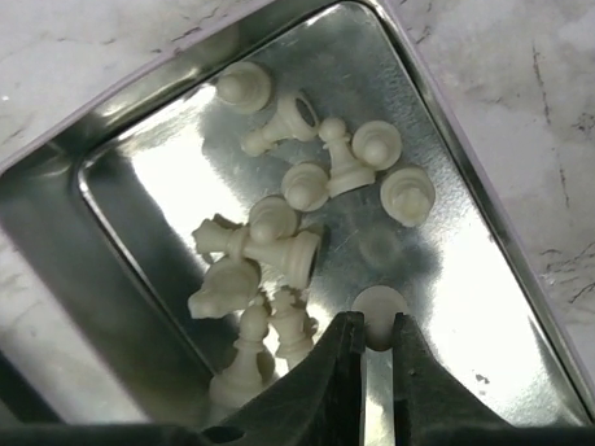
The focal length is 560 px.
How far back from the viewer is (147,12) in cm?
19.1

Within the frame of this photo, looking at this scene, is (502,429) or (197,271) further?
(197,271)

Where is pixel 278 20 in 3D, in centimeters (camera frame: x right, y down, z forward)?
(-0.5, -6.4, 18.5)

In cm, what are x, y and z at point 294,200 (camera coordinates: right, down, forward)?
(0.0, -0.7, 18.6)

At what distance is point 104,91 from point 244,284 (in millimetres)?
77

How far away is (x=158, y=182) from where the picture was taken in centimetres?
20.1

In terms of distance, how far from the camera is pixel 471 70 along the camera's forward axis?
0.594ft

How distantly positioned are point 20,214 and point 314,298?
10.2cm

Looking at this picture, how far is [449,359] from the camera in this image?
200 mm

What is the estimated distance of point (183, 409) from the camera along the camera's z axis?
20.2cm

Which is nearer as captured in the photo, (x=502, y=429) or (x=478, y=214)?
(x=502, y=429)

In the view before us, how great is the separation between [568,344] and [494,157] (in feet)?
0.25

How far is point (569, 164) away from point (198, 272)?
0.442 ft

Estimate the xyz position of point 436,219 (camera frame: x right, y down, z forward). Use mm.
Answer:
(48, -1, 191)

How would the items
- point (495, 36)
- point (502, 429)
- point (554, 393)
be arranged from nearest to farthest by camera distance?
point (502, 429) < point (495, 36) < point (554, 393)

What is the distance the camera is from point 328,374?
9.8cm

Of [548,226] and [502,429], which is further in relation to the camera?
[548,226]

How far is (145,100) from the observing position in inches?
7.74

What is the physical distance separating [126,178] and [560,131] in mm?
147

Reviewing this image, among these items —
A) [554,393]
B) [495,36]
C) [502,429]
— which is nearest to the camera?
[502,429]

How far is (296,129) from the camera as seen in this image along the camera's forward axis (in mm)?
178

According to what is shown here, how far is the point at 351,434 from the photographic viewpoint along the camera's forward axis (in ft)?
0.33

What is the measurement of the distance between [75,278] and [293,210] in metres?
0.08
